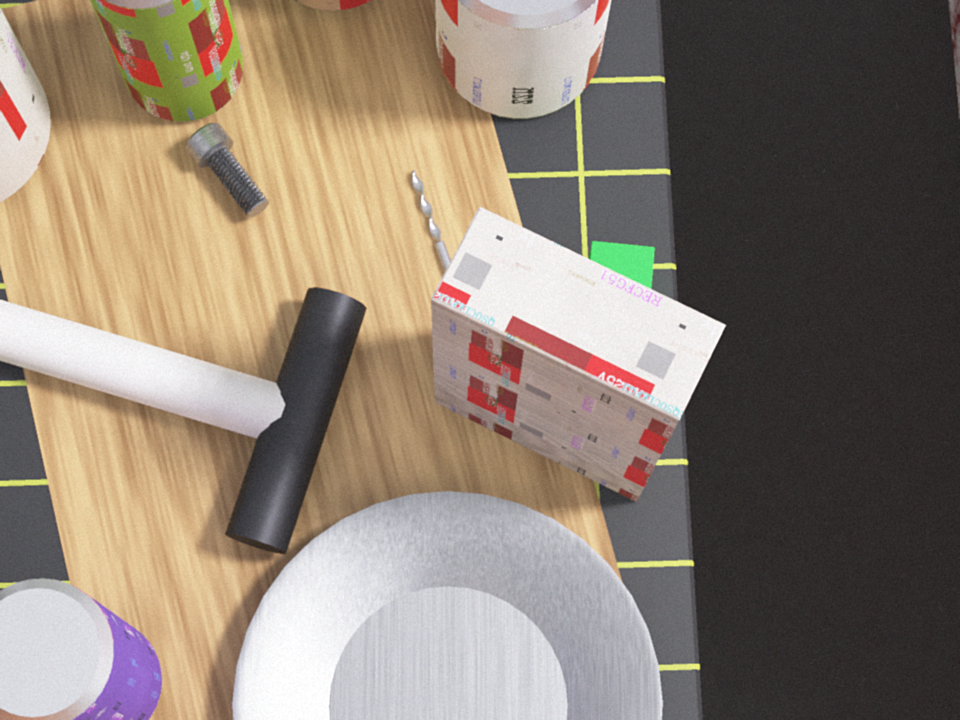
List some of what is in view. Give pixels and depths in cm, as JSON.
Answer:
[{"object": "hammer", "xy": [216, 395], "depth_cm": 85.9}, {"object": "bolt", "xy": [226, 167], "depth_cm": 89.5}]

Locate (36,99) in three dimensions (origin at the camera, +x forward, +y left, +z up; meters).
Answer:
(0.876, 0.188, 0.110)

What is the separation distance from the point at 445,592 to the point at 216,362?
0.140 m

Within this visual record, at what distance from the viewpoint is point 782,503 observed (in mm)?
1696

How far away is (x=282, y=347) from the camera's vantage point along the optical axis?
89.0 centimetres

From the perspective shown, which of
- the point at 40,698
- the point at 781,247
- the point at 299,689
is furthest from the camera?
the point at 781,247

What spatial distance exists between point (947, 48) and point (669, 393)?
45.89 inches

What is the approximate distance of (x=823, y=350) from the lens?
1.727 m

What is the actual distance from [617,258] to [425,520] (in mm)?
137

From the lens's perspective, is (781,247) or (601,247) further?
(781,247)

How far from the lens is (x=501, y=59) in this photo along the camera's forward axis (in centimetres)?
84.7

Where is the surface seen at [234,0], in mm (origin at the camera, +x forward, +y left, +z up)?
(928, 110, 161)

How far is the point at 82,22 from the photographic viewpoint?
92.4cm

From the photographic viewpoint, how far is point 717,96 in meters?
1.778

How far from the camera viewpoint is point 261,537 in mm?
845

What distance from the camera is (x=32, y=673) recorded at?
28.50 inches

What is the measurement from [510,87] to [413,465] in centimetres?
16.6

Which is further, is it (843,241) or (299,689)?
(843,241)
